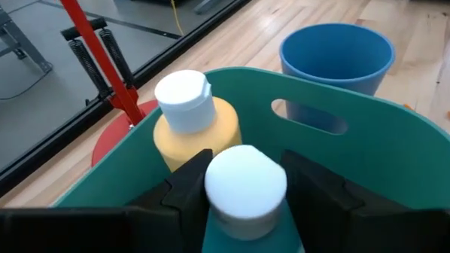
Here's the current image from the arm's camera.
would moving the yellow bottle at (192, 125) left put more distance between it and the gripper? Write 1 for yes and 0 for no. 1
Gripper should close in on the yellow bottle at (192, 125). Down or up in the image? up
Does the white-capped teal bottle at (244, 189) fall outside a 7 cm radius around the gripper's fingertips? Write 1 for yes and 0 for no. 0
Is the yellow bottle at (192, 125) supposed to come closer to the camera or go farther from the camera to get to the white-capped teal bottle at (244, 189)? closer
